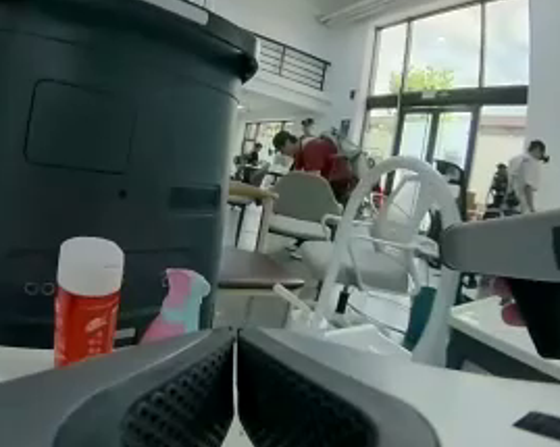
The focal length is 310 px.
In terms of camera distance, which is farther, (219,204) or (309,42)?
(309,42)

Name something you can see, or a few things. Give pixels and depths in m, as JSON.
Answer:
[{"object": "spray bottle", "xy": [180, 302], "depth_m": 0.305}]

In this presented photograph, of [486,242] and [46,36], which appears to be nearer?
[486,242]

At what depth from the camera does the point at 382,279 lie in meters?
1.41

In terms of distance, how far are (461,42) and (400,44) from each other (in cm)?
123.5

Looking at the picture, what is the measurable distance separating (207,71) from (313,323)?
1.496 feet

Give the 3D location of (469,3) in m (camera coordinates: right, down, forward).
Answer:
(3.375, -3.605, 4.298)

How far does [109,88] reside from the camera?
1.296ft

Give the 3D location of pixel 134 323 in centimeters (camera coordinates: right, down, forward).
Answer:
(-25.9, 18.8, 52.6)

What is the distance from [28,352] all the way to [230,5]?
6276 mm

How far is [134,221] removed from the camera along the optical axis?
1.585ft

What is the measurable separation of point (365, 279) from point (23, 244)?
1.29 metres

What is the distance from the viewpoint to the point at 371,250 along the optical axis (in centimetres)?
156.1

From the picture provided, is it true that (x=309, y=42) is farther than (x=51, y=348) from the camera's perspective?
Yes

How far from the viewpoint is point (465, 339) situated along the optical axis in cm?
86.1

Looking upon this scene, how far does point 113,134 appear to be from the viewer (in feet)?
1.38

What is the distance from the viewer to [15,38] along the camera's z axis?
0.29 m

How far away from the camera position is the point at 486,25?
4.23 metres
